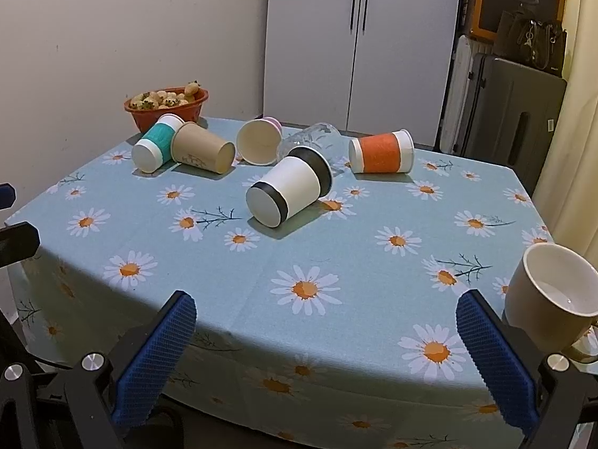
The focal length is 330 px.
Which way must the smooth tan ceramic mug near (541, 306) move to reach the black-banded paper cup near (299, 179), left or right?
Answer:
Left
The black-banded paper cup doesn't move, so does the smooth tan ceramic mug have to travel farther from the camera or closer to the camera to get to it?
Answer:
Farther
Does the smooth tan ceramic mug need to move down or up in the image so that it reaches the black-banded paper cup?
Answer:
Up
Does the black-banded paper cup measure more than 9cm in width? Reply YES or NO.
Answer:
NO
